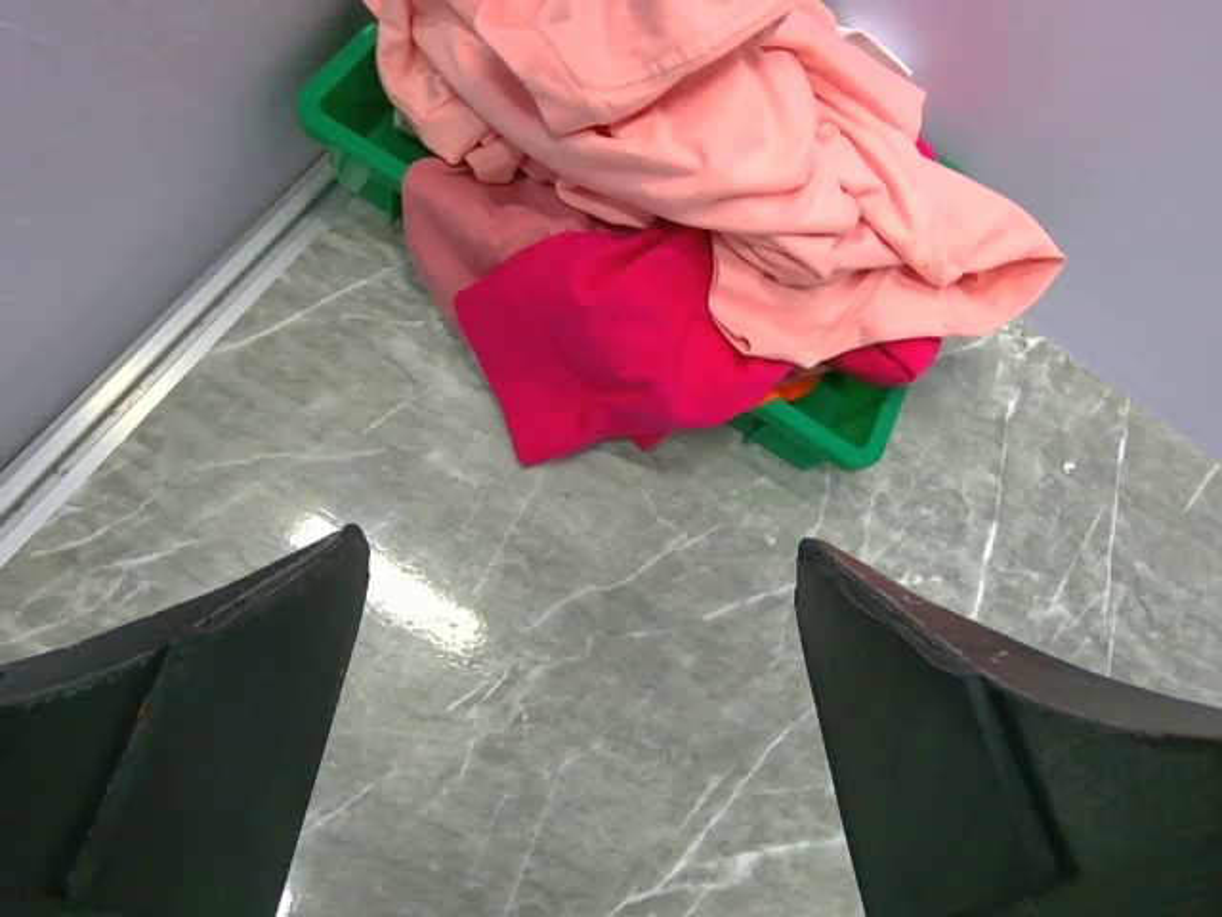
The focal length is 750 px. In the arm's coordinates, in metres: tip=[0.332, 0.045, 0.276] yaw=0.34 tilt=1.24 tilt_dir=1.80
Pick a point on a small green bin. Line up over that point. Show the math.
Small green bin: at (842, 425)
Spot straight below the gripper: (446, 660)
Gap right in the picture ~ 0.223 m
Gap up in the picture ~ 0.144 m
Picture right, in the arm's axes = (cos(yaw), sin(yaw)) = (cos(0.34), sin(0.34)) = (0.943, 0.333)
Picture up, in the arm's axes = (-sin(yaw), cos(yaw)) = (-0.333, 0.943)
Move = gap right * picture right + gap up * picture up = 0.223 * (0.943, 0.333) + 0.144 * (-0.333, 0.943) = (0.162, 0.210) m
New position = tip + move = (0.332, 0.045) + (0.162, 0.210) = (0.494, 0.255) m
Length of the move = sqrt(0.162**2 + 0.210**2) = 0.265 m
Already lined up (within 0.02 m)? 0.265 >= 0.02, so no
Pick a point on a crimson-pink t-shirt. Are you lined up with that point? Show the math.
Crimson-pink t-shirt: at (611, 344)
Spot straight below the gripper: (446, 660)
Gap right in the picture ~ 0.061 m
Gap up in the picture ~ 0.149 m
Picture right, in the arm's axes = (cos(yaw), sin(yaw)) = (cos(0.34), sin(0.34)) = (0.943, 0.333)
Picture up, in the arm's axes = (-sin(yaw), cos(yaw)) = (-0.333, 0.943)
Move = gap right * picture right + gap up * picture up = 0.061 * (0.943, 0.333) + 0.149 * (-0.333, 0.943) = (0.008, 0.161) m
New position = tip + move = (0.332, 0.045) + (0.008, 0.161) = (0.340, 0.206) m
Length of the move = sqrt(0.008**2 + 0.161**2) = 0.161 m
Lined up (within 0.02 m)? 0.161 >= 0.02, so no
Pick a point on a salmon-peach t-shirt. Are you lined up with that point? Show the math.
Salmon-peach t-shirt: at (762, 153)
Spot straight below the gripper: (446, 660)
Gap right in the picture ~ 0.108 m
Gap up in the picture ~ 0.216 m
Picture right, in the arm's axes = (cos(yaw), sin(yaw)) = (cos(0.34), sin(0.34)) = (0.943, 0.333)
Picture up, in the arm's axes = (-sin(yaw), cos(yaw)) = (-0.333, 0.943)
Move = gap right * picture right + gap up * picture up = 0.108 * (0.943, 0.333) + 0.216 * (-0.333, 0.943) = (0.030, 0.240) m
New position = tip + move = (0.332, 0.045) + (0.030, 0.240) = (0.362, 0.285) m
Length of the move = sqrt(0.030**2 + 0.240**2) = 0.242 m
Lined up (within 0.02 m)? 0.242 >= 0.02, so no
